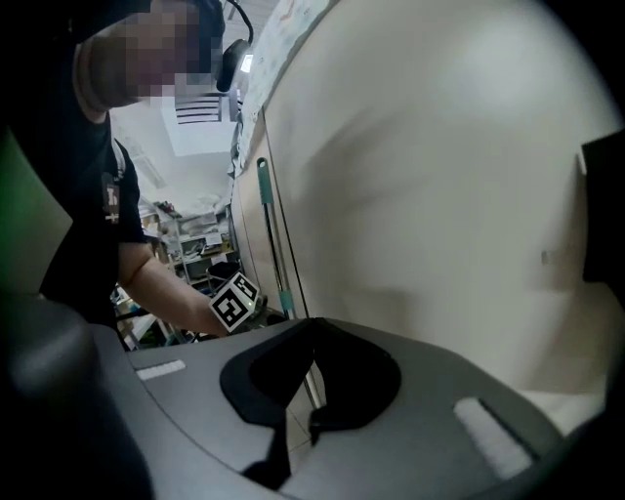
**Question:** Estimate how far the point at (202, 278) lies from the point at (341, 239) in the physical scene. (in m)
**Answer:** 3.1 meters.

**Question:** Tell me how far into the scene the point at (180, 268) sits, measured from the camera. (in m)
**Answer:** 2.2 meters.

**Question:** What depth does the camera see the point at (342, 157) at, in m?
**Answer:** 0.2 meters.

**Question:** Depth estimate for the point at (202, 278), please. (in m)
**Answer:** 2.4 meters.

